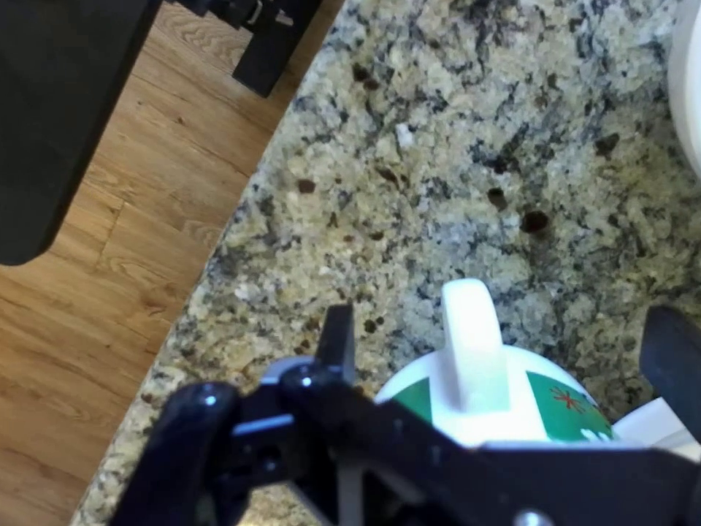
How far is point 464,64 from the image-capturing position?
215 mm

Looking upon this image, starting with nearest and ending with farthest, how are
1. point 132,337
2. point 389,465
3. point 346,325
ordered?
point 389,465 < point 346,325 < point 132,337

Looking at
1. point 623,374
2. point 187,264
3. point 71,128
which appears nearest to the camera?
point 623,374

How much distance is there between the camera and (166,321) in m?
1.277

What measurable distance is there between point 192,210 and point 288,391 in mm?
1121

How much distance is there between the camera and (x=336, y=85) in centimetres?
22.4

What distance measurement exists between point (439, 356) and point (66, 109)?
222mm

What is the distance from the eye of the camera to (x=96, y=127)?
0.287 metres

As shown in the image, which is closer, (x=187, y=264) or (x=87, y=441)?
(x=187, y=264)

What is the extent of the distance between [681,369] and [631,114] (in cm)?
12.6

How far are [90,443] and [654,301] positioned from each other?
150.0cm

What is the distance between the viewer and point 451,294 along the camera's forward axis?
19.7 cm

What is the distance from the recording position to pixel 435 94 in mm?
221

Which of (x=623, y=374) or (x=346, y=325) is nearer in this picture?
(x=346, y=325)

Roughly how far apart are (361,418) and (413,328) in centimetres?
16.9

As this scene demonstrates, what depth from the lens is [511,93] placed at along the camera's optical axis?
0.711 feet

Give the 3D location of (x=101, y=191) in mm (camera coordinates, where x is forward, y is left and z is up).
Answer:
(1193, 526, 153)

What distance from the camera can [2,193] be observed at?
305 millimetres

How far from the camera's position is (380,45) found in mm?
217

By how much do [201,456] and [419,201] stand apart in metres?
0.166

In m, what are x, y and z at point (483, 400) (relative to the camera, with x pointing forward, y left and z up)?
(0.178, -0.045, -0.047)

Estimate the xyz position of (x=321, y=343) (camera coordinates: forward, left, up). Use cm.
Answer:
(13.3, 0.7, -2.0)

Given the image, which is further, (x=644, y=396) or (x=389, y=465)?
(x=644, y=396)
